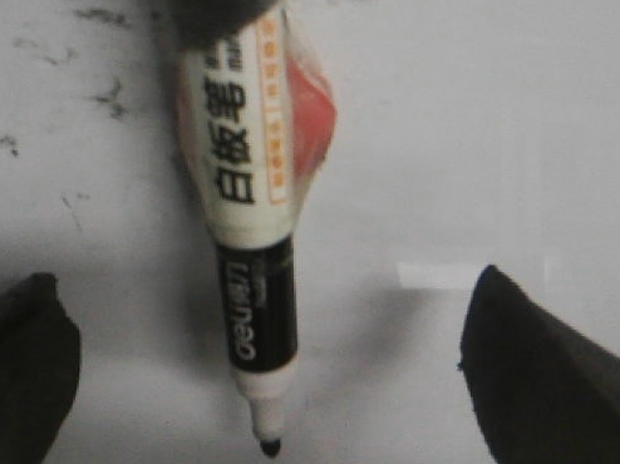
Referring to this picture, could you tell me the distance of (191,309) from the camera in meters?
0.15

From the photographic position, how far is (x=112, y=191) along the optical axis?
12.8 centimetres

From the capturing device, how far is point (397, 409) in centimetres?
17.1

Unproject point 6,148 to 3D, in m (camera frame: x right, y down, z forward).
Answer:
(-0.061, -0.017, 0.120)

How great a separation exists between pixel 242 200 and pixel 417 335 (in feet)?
0.24

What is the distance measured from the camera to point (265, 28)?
8.7cm

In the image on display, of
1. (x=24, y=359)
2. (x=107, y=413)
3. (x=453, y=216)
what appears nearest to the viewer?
(x=24, y=359)

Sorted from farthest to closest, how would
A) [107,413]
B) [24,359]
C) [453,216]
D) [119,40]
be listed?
[107,413]
[453,216]
[119,40]
[24,359]

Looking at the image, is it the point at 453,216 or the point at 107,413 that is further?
the point at 107,413

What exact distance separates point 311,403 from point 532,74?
0.322 feet

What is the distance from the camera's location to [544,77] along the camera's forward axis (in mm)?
123

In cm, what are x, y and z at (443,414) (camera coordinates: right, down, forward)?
(3.6, 4.9, 17.3)

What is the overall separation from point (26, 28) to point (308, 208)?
66 millimetres

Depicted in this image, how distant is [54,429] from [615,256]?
4.91 inches

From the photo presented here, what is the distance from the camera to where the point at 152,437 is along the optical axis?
0.17 metres

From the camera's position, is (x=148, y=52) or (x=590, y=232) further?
(x=590, y=232)

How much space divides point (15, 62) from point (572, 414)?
4.26 inches

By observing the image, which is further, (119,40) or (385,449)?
(385,449)

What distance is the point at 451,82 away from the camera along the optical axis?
0.401ft

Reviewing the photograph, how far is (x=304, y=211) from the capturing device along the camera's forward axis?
13.5 centimetres

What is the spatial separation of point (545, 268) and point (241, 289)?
7.8cm

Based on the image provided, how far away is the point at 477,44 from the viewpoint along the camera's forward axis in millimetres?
119

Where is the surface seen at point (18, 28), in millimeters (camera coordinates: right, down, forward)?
(-53, -37, 108)
